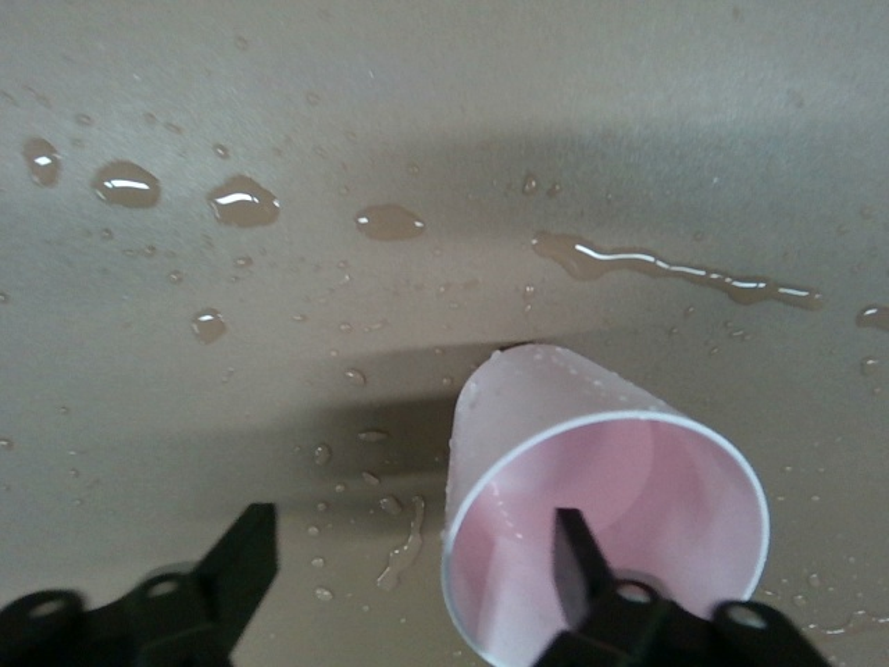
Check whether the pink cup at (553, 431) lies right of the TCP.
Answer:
Yes.
